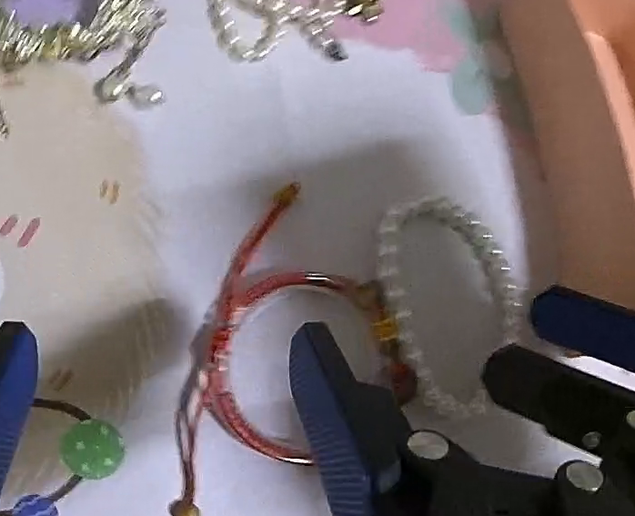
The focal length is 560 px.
Question: What's the depth to pixel <305, 493>? Use a full sentence.
Answer: The camera is separated from pixel <305, 493> by 0.166 m.

Question: What's the depth to pixel <549, 3>? Use a full sentence.
Answer: The camera is separated from pixel <549, 3> by 0.225 m.

Question: What's the depth to pixel <513, 498>? Use a full sentence.
Answer: The camera is separated from pixel <513, 498> by 0.081 m.

Question: What's the depth to pixel <550, 210>? Use a full sentence.
Answer: The camera is separated from pixel <550, 210> by 0.239 m.

Question: What's the depth to pixel <283, 483>? Use a full sentence.
Answer: The camera is separated from pixel <283, 483> by 0.163 m.

Question: What's the depth to pixel <65, 489>? Use a full sentence.
Answer: The camera is separated from pixel <65, 489> by 0.136 m.

Question: Depth of pixel <95, 96> from the viewer? Use a full sentence.
Answer: In this image, the depth of pixel <95, 96> is roughly 0.161 m.

Question: Could you work out the distance between pixel <95, 96> and pixel <283, 483>? Use a full sentence.
Answer: The distance separating pixel <95, 96> and pixel <283, 483> is roughly 0.135 m.

